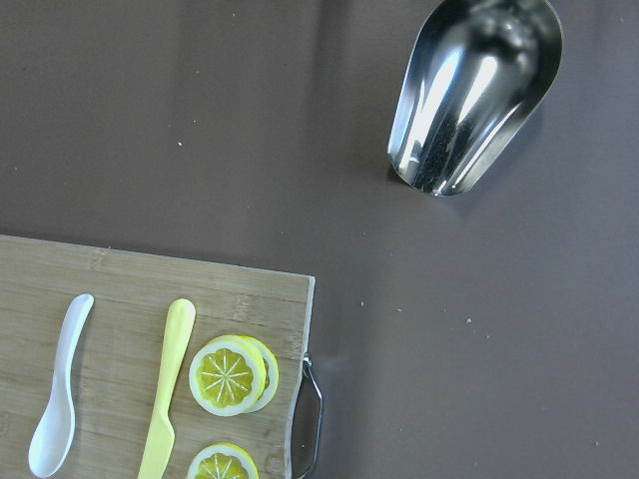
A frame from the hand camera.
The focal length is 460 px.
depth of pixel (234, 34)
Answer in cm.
About 39.0 centimeters.
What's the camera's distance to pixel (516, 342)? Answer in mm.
About 338 millimeters.
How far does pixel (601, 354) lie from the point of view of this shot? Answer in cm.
About 32.7 centimeters.
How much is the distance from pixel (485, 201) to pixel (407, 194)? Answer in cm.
About 5.8 centimeters.
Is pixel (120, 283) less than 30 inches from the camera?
Yes.
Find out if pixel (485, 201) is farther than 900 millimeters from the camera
No.
